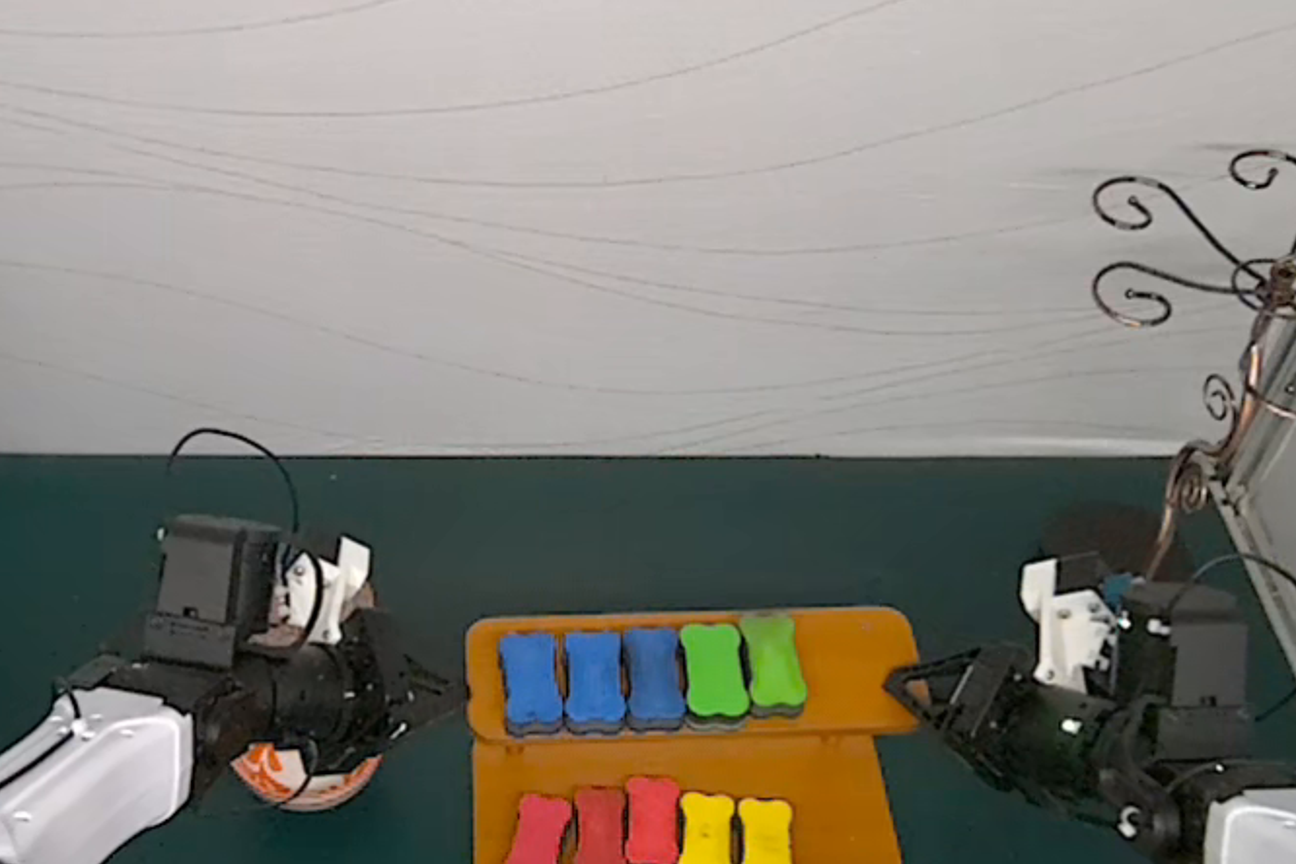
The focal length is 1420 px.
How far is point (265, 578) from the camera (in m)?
0.778
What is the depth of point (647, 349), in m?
1.201
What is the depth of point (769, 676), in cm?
90.2
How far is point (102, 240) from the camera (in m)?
1.085
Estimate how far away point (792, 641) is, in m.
0.919
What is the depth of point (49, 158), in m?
1.033
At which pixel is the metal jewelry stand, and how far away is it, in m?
(1287, 310), 0.899 m
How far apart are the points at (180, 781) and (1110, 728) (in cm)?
49.8
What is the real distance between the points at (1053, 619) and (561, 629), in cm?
30.2
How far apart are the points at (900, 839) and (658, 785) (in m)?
0.172
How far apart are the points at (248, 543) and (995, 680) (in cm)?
43.0
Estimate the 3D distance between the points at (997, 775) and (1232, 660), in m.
0.160
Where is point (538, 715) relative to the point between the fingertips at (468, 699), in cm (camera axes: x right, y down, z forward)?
4.4, 0.8, -2.8
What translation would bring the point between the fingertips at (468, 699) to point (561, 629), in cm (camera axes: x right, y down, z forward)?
6.0, -4.5, 0.8
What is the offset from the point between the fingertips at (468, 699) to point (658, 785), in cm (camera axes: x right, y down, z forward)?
13.2, 6.8, 10.4
